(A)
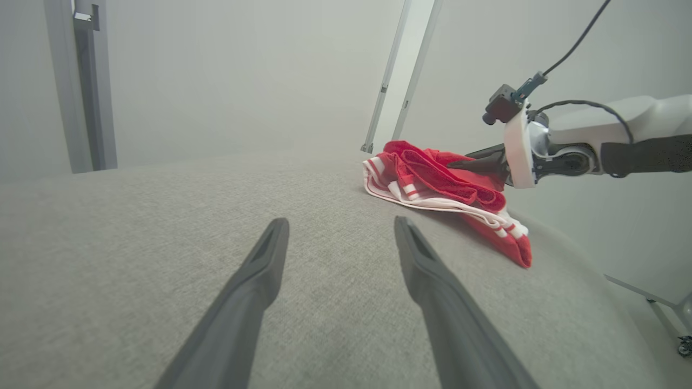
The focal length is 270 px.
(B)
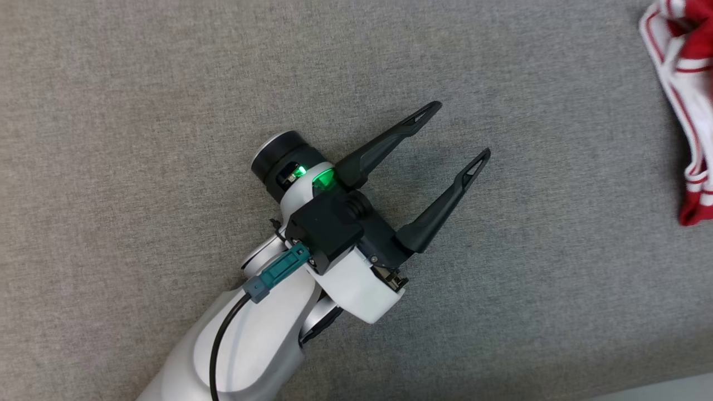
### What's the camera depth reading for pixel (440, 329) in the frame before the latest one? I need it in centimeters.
6.7 cm

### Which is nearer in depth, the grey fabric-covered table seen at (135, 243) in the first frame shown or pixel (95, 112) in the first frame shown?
the grey fabric-covered table seen at (135, 243) in the first frame shown

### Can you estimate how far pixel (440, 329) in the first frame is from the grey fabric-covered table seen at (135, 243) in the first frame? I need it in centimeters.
16.1 cm

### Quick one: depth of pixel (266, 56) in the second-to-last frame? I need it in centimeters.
59.2 cm

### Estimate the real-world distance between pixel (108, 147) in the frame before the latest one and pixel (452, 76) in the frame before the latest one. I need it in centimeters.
96.3 cm

